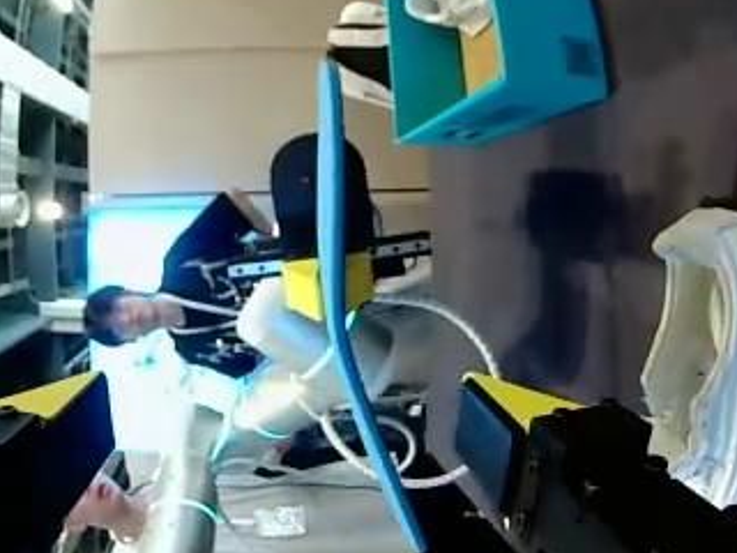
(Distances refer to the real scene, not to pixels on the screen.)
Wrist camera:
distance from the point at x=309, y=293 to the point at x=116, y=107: 202.9 centimeters
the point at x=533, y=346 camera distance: 66.8 centimeters
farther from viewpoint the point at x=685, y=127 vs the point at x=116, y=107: the point at x=116, y=107
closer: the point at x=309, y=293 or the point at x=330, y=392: the point at x=309, y=293
